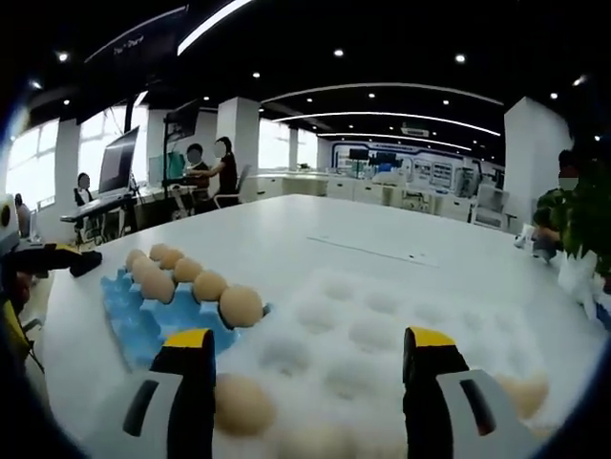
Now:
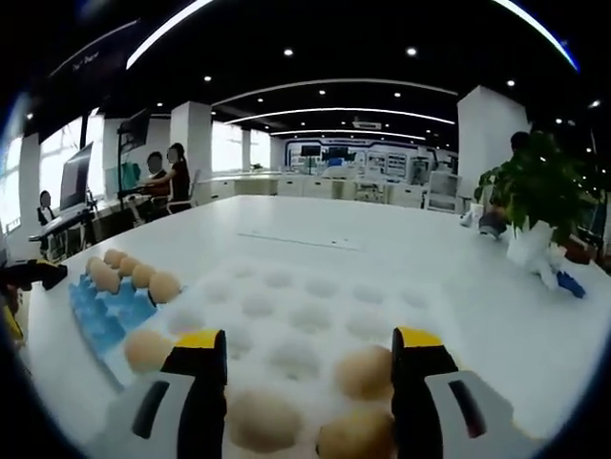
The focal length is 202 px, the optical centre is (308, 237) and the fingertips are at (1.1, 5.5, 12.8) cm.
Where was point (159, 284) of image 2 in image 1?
[236, 301]
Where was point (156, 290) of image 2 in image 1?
[230, 307]
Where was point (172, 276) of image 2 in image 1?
[252, 292]
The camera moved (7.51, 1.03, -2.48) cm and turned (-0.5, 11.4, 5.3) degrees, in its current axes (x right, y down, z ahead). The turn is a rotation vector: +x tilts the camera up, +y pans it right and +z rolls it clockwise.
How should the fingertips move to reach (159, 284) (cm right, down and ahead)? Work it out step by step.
Match in image 1: (236, 301)
Lens distortion: too large to triangulate
Depth ≈ 17.8 cm
Right of the camera ≈ -16.8 cm
Down from the camera ≈ 5.3 cm
Offset = (right, down, depth) - fingertips = (-16.8, 5.3, 17.8) - (1.1, 5.5, 12.8) = (-17.9, -0.2, 5.0) cm
Between the fingers? no
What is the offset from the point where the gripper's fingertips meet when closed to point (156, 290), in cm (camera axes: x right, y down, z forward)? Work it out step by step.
Match in image 1: (230, 307)
Lens distortion: too large to triangulate
Depth ≈ 17.4 cm
Right of the camera ≈ -17.2 cm
Down from the camera ≈ 5.9 cm
Offset = (right, down, depth) - fingertips = (-17.2, 5.9, 17.4) - (1.1, 5.5, 12.8) = (-18.3, 0.4, 4.6) cm
Between the fingers? no
